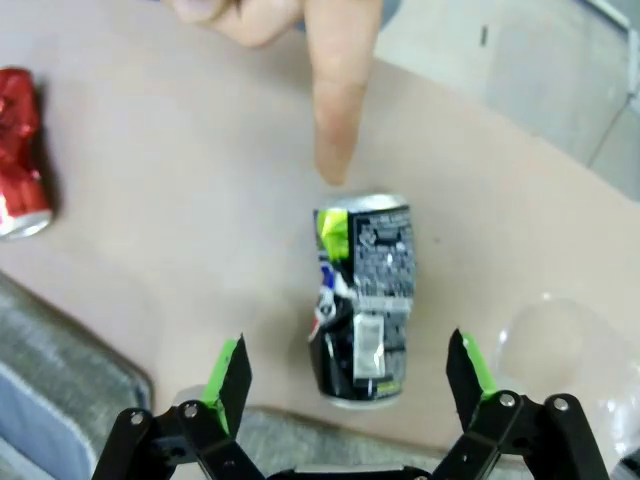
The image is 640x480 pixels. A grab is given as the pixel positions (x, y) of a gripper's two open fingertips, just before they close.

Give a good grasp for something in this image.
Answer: [[299, 291], [418, 298]]

